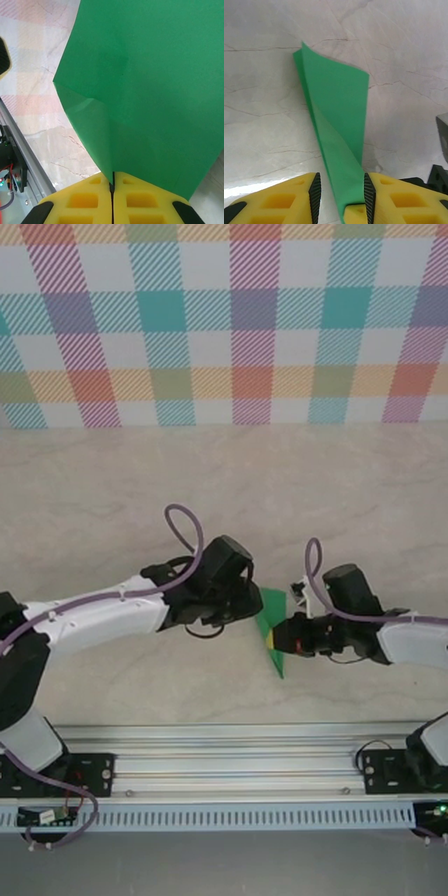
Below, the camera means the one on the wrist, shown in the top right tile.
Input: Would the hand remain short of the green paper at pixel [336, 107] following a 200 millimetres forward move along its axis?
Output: No
